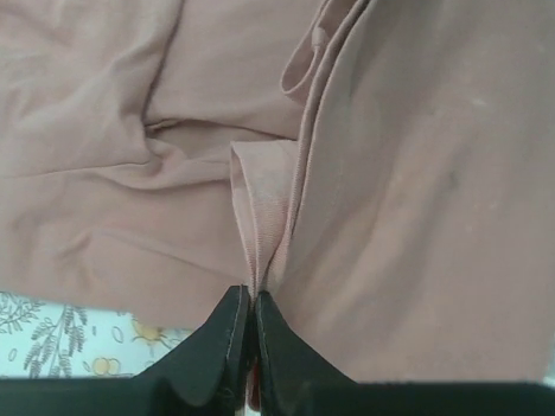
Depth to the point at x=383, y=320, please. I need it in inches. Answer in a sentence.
It's about 8.1 inches away.
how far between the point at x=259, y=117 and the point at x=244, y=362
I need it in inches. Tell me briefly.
Straight line: 7.4 inches.
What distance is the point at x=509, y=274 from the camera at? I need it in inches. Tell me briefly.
Estimated at 8.5 inches.
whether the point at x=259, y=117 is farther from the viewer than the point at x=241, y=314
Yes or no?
Yes.
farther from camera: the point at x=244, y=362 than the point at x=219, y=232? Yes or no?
No.
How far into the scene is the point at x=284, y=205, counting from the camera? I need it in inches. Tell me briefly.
About 6.4 inches from the camera.
